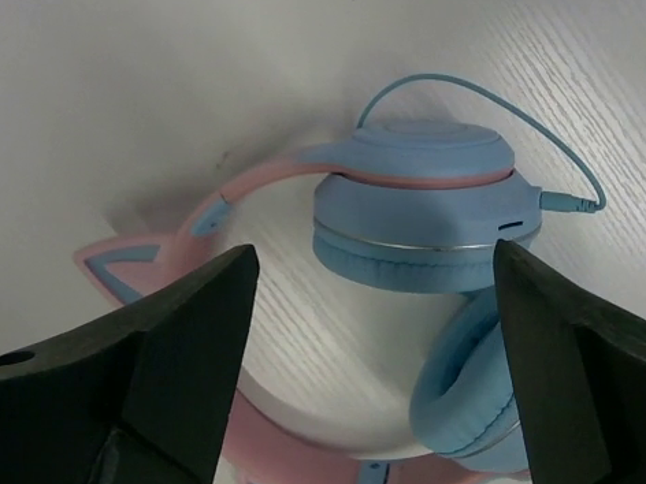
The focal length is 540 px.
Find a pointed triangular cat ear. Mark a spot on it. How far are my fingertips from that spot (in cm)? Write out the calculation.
Where the fingertips would meet: pixel (375, 253), depth: about 14.9 cm
Pointed triangular cat ear: pixel (122, 267), depth: about 23.4 cm
Forward = object depth - fingertip depth = 23.4 - 14.9 = 8.5 cm
Right of the fingertips: about -11.3 cm
Down from the fingertips: about 1.7 cm
Total distance = sqrt(forward^2 + right^2 + down^2) = sqrt(8.5^2 + (-11.3)^2 + 1.7^2) = 14.2 cm
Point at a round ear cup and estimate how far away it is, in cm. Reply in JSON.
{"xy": [463, 405], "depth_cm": 19.6}
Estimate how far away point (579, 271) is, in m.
0.259
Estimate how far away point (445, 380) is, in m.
0.236
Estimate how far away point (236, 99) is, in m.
0.246
